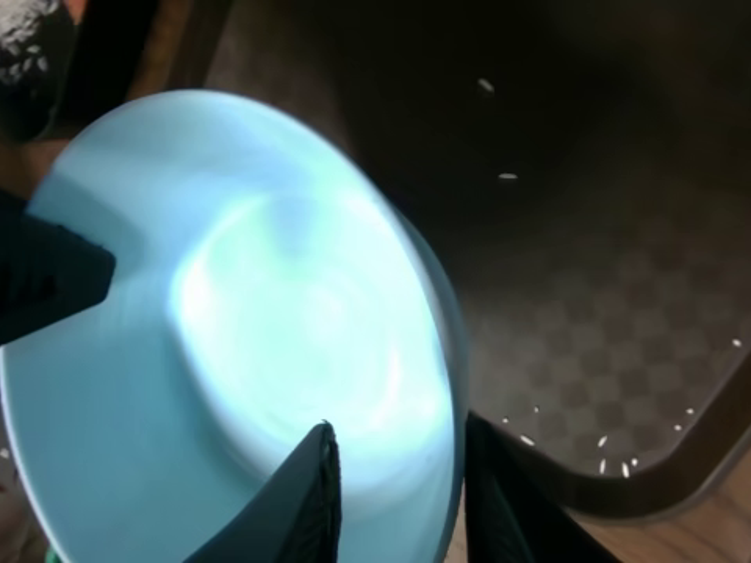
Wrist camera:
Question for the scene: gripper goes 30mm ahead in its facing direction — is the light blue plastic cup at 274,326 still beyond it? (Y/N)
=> Y
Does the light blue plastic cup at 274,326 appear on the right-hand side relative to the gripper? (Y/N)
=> N
